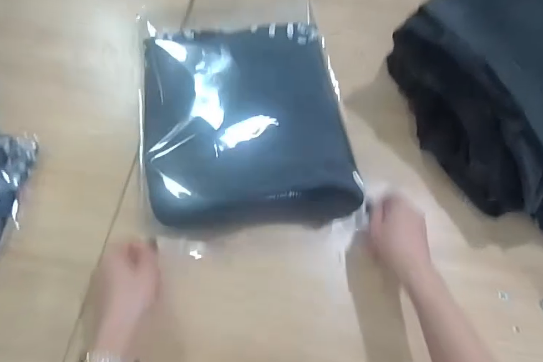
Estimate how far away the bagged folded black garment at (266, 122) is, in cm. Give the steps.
Edges: (139, 157), (355, 157)
True span ≈ 30.8 cm
Span in pixels = 355 − 139 = 216 px
Focal length ≈ 420 px
Depth = focal length × true span / span in pixels = 420 × 30.8 / 216 = 59.9 cm
